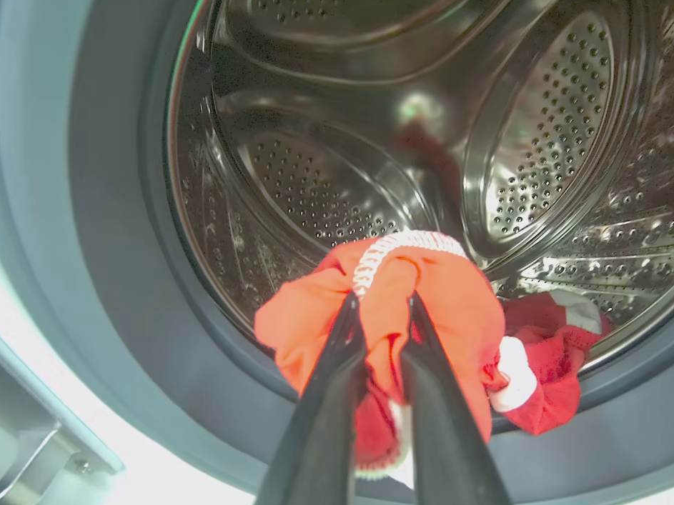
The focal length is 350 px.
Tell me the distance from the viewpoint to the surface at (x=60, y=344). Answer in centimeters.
13.8 cm

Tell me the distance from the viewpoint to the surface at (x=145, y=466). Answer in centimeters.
18.8 cm

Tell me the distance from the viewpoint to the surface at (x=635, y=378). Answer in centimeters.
19.5 cm

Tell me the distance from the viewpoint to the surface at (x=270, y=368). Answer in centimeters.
24.8 cm

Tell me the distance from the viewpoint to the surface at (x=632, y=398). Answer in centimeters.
18.9 cm

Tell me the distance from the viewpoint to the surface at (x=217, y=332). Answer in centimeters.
22.2 cm

